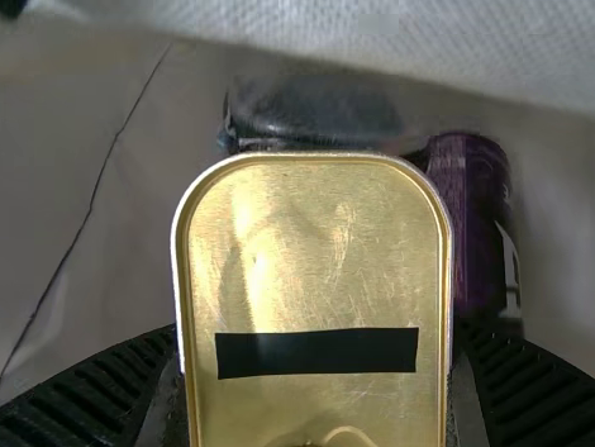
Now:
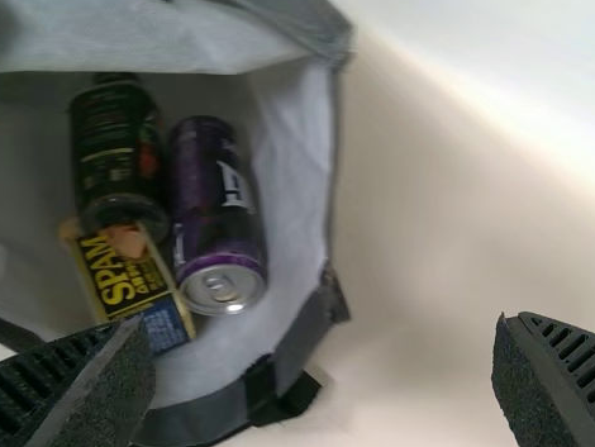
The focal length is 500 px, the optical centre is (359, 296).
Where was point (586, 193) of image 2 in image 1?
out of view
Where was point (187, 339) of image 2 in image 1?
out of view
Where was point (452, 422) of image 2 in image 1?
out of view
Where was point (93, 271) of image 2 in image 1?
hidden
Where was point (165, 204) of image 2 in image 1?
hidden
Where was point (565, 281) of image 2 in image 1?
out of view
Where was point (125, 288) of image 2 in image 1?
hidden
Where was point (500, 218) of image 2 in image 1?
out of view
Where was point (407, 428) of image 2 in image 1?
out of view
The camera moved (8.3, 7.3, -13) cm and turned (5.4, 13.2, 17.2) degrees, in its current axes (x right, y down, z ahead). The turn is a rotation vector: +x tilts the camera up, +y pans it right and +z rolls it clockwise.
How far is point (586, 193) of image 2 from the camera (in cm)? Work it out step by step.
Match in image 1: out of view, so can't triangulate
Depth ≈ 40.1 cm
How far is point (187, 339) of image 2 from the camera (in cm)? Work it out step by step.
Match in image 1: out of view, so can't triangulate
Depth ≈ 33.0 cm
